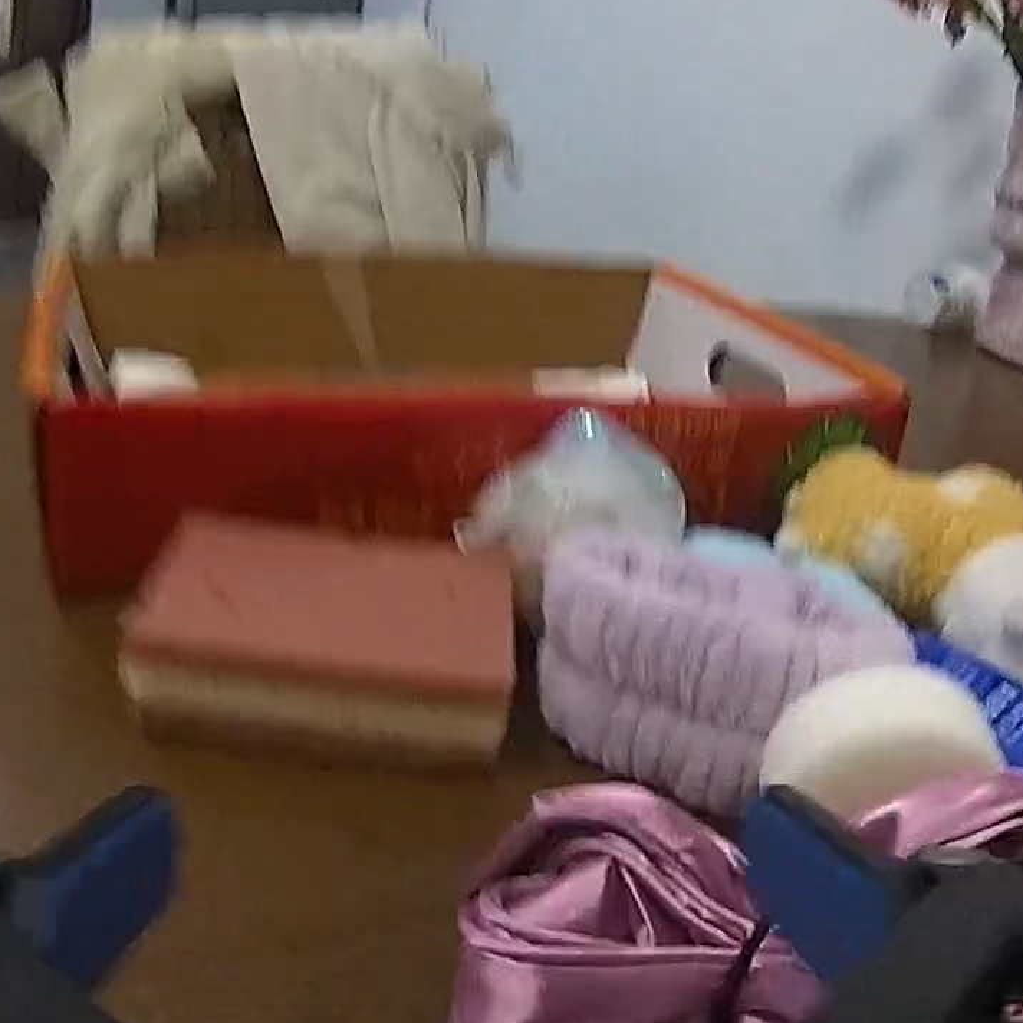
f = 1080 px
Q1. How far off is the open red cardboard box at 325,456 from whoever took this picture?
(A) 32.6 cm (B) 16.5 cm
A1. A

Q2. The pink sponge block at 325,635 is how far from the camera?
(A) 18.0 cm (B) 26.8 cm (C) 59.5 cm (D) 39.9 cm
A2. B

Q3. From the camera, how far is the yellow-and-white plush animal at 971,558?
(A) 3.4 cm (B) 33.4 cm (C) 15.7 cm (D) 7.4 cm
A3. B

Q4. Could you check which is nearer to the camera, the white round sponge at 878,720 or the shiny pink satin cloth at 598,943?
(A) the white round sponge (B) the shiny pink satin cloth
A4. B

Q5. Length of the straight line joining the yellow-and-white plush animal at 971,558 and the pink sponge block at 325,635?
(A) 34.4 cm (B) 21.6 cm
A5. B

